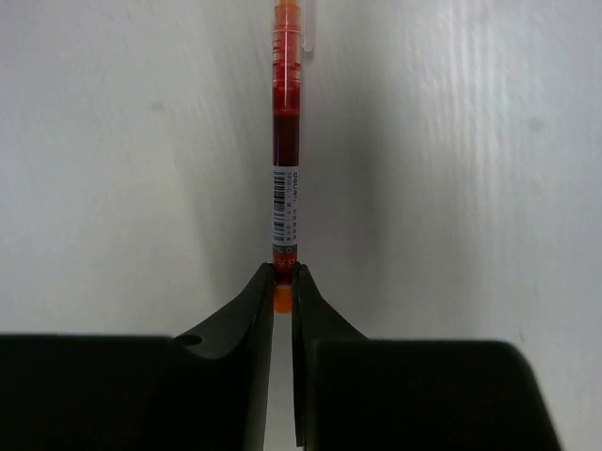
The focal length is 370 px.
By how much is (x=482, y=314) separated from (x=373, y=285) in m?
0.048

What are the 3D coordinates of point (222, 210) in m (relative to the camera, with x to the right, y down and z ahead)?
(-0.036, -0.009, 0.167)

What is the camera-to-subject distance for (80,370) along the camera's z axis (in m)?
0.032

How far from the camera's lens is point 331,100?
14.1 cm

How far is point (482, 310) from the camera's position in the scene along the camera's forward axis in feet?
0.515

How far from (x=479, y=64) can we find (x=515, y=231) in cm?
6.4

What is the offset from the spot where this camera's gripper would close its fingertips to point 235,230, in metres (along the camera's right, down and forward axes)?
(-0.024, -0.017, 0.019)

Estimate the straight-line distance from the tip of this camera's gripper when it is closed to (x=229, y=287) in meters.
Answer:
0.043

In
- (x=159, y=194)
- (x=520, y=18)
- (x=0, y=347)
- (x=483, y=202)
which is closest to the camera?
(x=0, y=347)

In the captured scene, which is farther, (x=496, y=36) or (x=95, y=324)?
(x=95, y=324)

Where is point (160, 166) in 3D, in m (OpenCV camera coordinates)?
(-0.064, -0.029, 0.166)

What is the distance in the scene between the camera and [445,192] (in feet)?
0.472

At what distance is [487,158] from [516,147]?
10 millimetres

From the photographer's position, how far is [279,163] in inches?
5.25

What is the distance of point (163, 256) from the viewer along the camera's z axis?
0.182m

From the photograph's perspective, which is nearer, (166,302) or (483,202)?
(483,202)

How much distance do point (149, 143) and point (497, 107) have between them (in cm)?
14.1

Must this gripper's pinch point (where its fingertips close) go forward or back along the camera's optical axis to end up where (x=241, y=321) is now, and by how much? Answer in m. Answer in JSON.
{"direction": "back", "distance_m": 0.061}

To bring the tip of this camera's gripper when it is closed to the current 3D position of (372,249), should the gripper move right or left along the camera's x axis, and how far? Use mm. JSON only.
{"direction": "right", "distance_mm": 37}

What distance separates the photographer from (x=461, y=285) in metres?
0.155

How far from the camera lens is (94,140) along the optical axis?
0.551ft

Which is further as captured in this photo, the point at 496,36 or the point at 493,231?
the point at 493,231

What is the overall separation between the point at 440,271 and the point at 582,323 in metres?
0.061

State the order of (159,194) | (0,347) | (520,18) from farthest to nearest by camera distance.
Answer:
(159,194) → (520,18) → (0,347)

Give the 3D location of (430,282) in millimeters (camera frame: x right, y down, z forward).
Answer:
(55, 22, 158)

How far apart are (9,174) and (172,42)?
11.4 centimetres

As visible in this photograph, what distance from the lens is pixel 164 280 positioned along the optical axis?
0.187 m
